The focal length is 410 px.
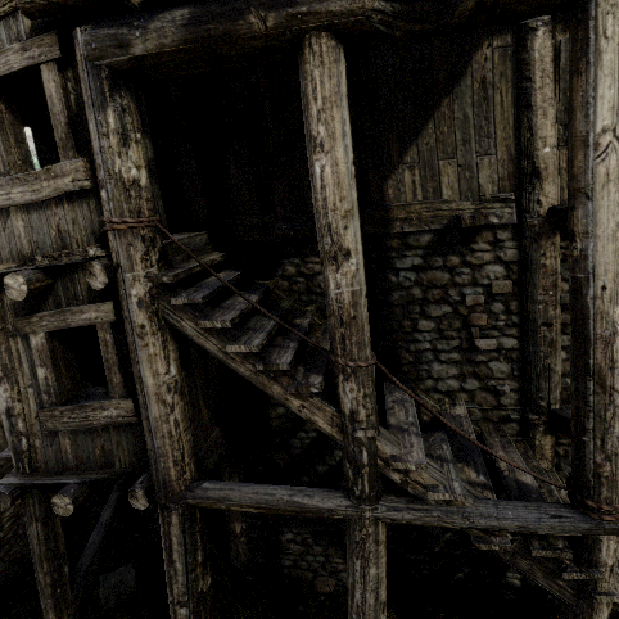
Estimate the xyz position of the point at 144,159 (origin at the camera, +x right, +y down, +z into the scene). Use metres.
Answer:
(-1.78, -1.61, 4.26)

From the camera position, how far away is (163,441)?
4796 millimetres

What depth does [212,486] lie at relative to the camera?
4977 millimetres

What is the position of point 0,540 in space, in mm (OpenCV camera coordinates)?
(-6693, 4979, 8688)

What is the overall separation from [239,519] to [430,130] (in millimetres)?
7244

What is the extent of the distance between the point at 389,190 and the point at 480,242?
1462 mm

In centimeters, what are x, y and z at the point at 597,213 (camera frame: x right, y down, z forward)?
(242, -81, 358)

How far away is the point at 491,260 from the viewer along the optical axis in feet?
19.4

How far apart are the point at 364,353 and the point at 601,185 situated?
2481 millimetres

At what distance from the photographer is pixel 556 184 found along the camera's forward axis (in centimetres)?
547

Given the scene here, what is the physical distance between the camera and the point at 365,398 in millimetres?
4308

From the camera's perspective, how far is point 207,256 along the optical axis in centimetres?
557

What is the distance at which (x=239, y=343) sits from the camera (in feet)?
14.4

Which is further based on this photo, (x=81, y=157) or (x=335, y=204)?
(x=81, y=157)

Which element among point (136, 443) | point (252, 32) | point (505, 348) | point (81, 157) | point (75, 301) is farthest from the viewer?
point (505, 348)

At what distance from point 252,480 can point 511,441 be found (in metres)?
4.32

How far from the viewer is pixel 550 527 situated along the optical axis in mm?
4337

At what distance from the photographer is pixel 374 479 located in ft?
14.9

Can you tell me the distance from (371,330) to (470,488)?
248 cm

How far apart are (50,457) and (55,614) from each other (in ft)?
8.67

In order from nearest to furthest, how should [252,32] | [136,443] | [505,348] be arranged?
[252,32] → [136,443] → [505,348]

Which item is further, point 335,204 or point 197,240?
point 197,240
